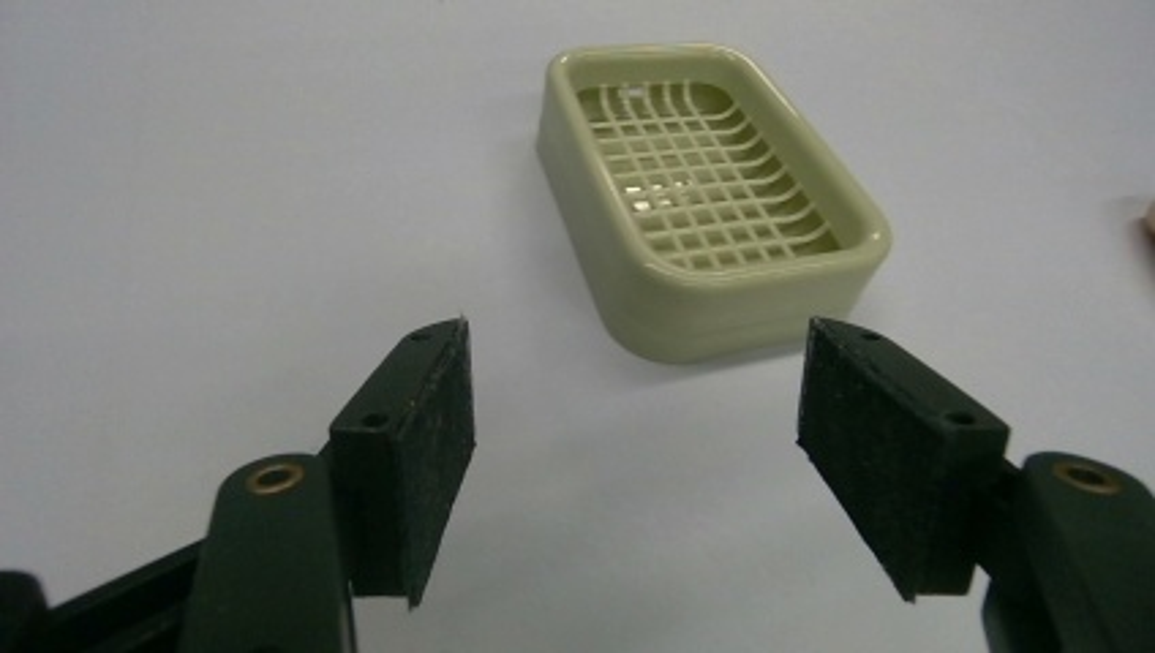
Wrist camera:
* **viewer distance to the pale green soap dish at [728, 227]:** 189 mm.
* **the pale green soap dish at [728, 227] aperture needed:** 90 mm.
